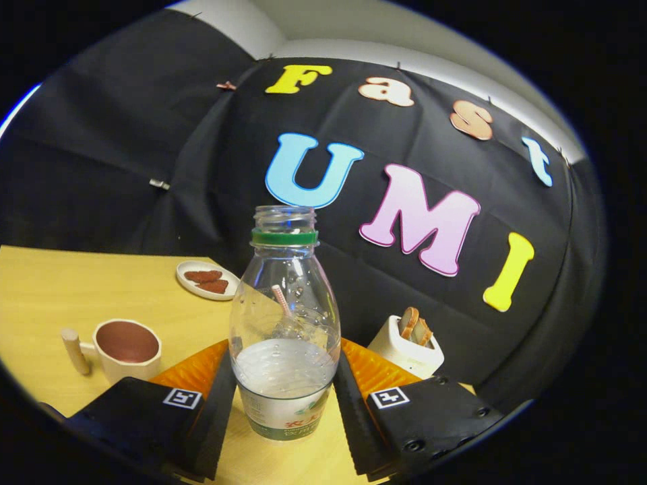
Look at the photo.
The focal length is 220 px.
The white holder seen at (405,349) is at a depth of 30 centimeters.
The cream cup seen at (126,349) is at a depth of 14 centimeters.
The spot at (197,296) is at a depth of 45 centimeters.
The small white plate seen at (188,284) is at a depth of 45 centimeters.
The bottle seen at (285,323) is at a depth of 9 centimeters.
